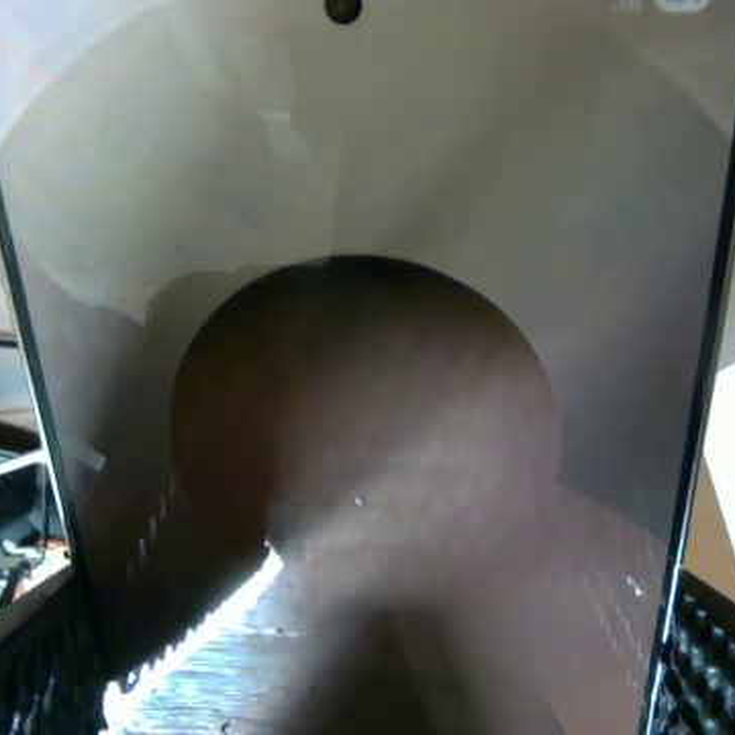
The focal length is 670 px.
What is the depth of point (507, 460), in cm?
9.0
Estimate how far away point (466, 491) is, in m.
0.090
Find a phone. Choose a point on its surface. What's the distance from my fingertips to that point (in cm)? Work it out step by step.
Where the fingertips would meet: at (386, 603), depth ≈ 9.5 cm
Phone: at (362, 211), depth ≈ 8.4 cm
Forward = object depth − fingertip depth = 8.4 − 9.5 = -1.1 cm
Right of the fingertips ≈ -0.3 cm
Down from the fingertips ≈ -5.4 cm
Total distance = √(forward² + right² + down²) = √((-1.1)² + (-0.3)² + (-5.4)²) = 5.5 cm
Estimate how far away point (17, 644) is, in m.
0.069
